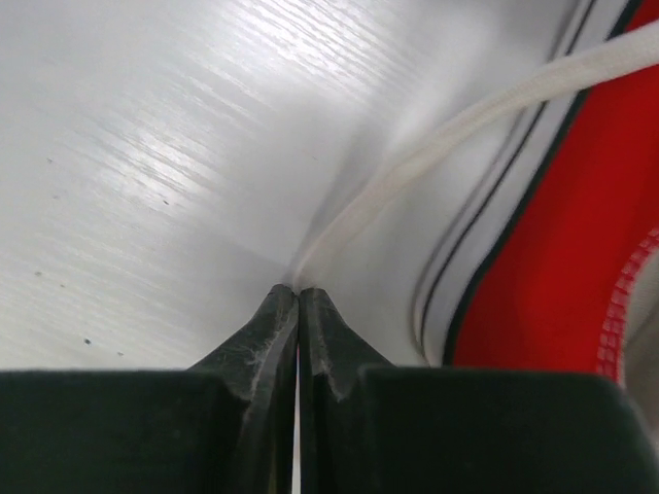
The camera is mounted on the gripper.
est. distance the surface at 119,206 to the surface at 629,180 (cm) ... 15.2
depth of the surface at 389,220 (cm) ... 14.6
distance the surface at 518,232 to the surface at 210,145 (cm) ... 10.0
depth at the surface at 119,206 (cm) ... 14.1
